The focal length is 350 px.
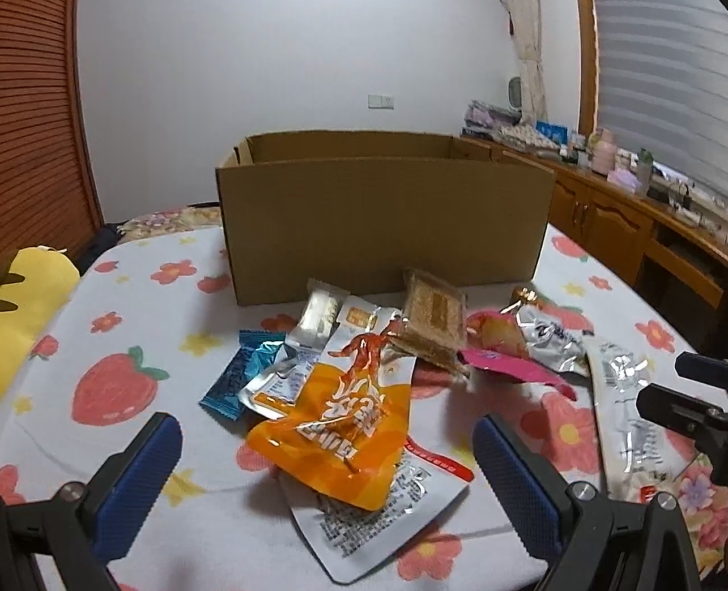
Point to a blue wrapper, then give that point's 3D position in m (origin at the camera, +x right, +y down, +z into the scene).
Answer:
[233,382], at (-0.080, 0.054, 0.200)

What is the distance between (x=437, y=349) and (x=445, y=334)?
0.02 m

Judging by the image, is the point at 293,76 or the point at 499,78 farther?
the point at 499,78

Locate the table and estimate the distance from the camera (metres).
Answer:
(219, 513), 0.136 metres

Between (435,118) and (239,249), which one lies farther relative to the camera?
(435,118)

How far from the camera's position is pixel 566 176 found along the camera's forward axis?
4.571 ft

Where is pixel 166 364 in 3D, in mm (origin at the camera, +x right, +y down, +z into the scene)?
(-144, 50, 223)

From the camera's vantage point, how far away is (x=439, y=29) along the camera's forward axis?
177.5cm

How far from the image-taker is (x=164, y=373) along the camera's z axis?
0.21 metres

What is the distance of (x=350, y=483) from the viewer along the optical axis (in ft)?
0.44

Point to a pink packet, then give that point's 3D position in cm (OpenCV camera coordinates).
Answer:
(508, 365), at (7.9, 3.7, 17.4)

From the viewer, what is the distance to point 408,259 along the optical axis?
0.988ft

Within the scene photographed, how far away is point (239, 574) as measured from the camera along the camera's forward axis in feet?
0.36

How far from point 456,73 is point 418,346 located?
95.11 inches

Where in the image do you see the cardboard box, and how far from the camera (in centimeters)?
(389,224), 27.8 centimeters

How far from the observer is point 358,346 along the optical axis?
8.78 inches

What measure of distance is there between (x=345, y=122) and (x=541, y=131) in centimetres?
123.3

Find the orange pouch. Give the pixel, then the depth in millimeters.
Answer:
(338,428), 153 millimeters

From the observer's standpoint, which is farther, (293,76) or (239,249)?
(293,76)

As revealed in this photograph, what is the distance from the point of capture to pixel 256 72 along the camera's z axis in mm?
1672

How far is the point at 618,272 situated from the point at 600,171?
55.5cm

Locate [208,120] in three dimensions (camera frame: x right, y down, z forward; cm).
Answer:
(-89.4, -106.1, 173.7)

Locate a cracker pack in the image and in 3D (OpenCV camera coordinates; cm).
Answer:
(431, 315), at (5.0, 1.4, 25.3)
